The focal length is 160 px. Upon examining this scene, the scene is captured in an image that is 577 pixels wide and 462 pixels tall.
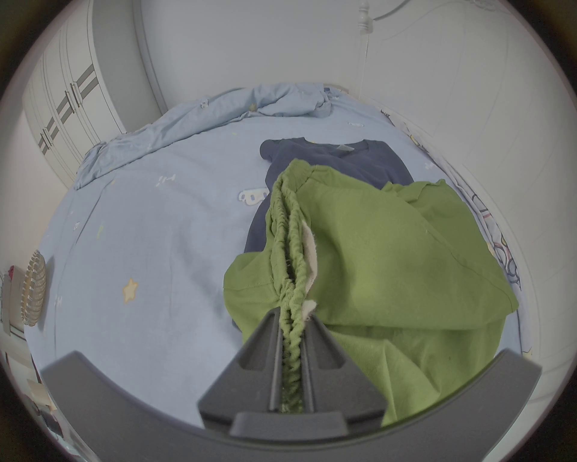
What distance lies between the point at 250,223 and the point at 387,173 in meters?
0.23

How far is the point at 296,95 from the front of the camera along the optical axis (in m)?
0.42

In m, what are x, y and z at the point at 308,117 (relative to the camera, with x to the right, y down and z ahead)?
(0.065, -0.359, 0.428)

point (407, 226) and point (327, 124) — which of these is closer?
point (407, 226)

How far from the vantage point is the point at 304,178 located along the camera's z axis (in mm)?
159

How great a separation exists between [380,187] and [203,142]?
0.44 m

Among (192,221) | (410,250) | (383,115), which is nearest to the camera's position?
(410,250)

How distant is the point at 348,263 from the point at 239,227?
5.44 inches

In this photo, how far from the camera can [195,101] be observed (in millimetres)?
490

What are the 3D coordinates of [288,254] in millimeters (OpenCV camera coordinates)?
(0, 15, 99)

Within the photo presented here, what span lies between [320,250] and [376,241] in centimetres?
4.8

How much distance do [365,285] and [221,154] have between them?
35.7 cm

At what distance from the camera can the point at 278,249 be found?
0.325ft

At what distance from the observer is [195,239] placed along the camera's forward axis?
18.8 centimetres

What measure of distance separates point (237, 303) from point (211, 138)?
444mm

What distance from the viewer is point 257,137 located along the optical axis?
0.35 m

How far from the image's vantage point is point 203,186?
0.817 feet

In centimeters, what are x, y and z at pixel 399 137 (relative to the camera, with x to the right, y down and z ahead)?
(33.1, -27.6, 35.8)

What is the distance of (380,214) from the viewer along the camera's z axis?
0.12 m

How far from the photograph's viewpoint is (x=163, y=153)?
36.0 cm

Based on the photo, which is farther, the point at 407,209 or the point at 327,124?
the point at 327,124

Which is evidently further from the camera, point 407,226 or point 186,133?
point 186,133

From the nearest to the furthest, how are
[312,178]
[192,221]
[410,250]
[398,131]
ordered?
[410,250]
[312,178]
[192,221]
[398,131]
